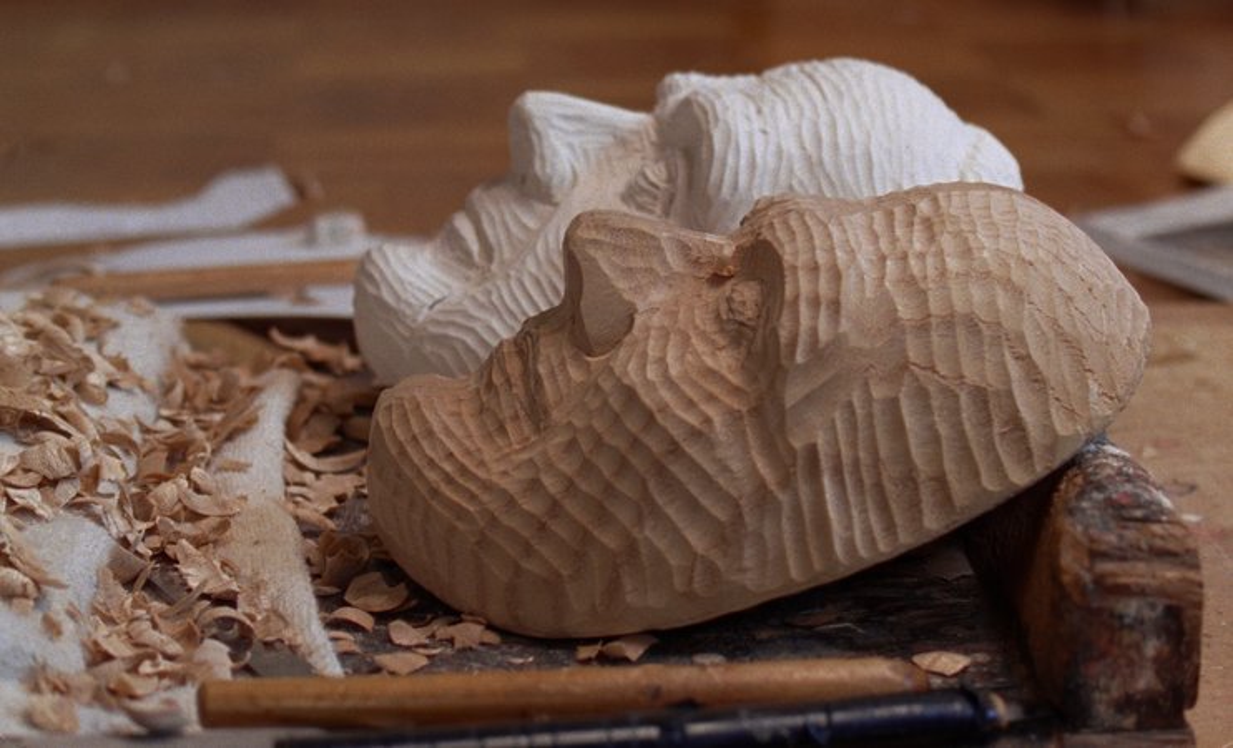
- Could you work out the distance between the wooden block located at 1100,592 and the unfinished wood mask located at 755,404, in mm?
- about 110 millimetres
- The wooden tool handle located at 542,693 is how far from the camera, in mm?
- about 692 millimetres
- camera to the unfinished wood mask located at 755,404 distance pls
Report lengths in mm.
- about 718 millimetres
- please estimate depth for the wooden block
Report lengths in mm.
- about 688 millimetres
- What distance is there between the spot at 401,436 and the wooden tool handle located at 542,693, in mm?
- about 117 millimetres
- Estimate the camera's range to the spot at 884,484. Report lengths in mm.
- about 711 millimetres
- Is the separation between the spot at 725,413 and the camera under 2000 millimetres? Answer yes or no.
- yes
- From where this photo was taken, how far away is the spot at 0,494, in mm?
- about 773 millimetres
